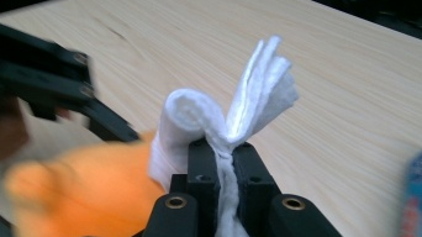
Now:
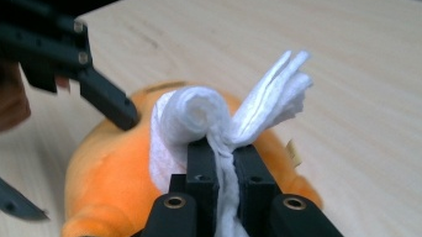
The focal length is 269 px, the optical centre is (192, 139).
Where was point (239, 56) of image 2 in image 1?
[202, 51]
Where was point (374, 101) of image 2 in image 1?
[314, 94]
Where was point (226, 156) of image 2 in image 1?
moved
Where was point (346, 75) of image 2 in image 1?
[292, 72]
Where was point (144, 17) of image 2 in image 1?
[110, 10]
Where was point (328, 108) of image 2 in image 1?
hidden
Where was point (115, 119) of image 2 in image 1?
moved
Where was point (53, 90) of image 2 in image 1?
moved
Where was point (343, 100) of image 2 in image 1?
hidden
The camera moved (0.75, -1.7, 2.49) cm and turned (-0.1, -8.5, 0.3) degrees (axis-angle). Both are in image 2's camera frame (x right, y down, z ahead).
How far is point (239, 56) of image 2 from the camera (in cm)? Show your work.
Same point in image 1: (202, 51)
Lens distortion: small
Corrected for the turn = (202, 51) rotated by (0.1, 8.5, -0.3) degrees = (242, 49)
Shift in y = 49 - 56 = -7 px, too small to triangulate
Depth: about 33.8 cm
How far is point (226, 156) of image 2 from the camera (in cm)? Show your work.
Same point in image 1: it moved, so can't triangulate
Depth: about 9.5 cm
